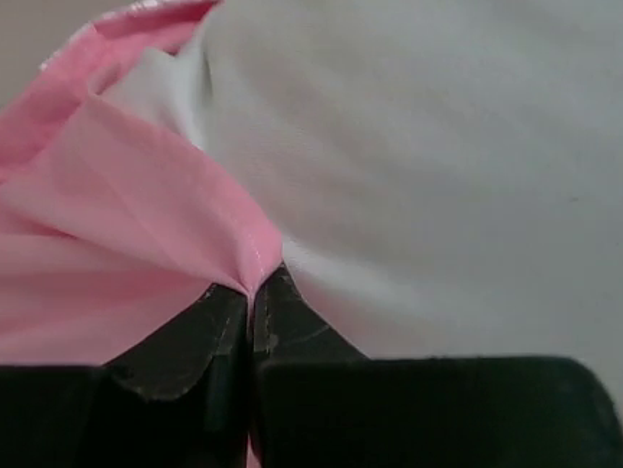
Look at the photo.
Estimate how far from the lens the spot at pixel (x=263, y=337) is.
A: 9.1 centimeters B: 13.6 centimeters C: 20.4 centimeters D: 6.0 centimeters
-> A
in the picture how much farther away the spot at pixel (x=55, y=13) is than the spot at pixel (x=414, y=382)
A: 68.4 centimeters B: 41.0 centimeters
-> B
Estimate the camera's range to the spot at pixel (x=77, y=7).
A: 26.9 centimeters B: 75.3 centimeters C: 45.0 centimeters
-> C
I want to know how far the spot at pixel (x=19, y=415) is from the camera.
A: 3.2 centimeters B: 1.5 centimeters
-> A
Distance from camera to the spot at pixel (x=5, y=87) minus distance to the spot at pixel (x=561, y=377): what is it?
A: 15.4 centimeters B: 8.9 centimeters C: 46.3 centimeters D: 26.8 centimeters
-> C
